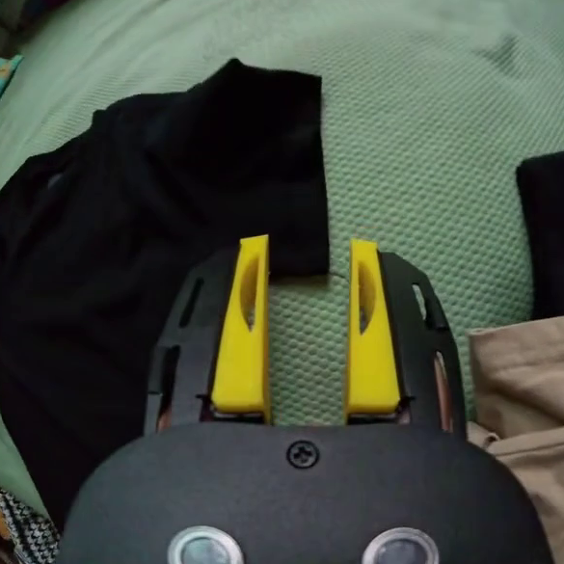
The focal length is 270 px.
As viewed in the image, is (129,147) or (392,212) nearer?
(392,212)

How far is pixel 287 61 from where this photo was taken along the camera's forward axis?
0.781ft

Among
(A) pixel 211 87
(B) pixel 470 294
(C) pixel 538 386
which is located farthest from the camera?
(A) pixel 211 87

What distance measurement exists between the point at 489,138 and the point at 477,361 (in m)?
0.212

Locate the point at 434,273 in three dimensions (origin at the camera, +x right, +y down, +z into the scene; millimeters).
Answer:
(117, -5, 185)

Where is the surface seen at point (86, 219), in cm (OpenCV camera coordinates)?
(-22.6, -6.4, 26.0)

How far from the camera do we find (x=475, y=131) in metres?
0.185

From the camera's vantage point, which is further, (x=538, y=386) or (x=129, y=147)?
(x=129, y=147)

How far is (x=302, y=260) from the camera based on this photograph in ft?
0.687

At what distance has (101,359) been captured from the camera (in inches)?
9.59

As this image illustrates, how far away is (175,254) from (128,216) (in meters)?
0.073

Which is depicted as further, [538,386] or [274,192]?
[274,192]

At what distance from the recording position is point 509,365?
0.098m

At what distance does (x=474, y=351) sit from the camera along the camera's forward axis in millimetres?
117

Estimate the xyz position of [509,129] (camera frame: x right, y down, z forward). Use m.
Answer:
(0.227, -0.149, 0.177)

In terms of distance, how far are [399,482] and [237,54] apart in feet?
1.296

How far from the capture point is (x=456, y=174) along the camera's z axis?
0.187 meters

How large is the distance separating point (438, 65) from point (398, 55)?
4.7cm

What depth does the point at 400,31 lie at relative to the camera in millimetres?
215

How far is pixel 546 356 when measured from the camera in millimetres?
86

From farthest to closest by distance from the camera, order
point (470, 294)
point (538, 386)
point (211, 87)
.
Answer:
point (211, 87) → point (470, 294) → point (538, 386)

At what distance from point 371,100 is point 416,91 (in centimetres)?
5.1

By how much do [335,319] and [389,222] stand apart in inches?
3.47
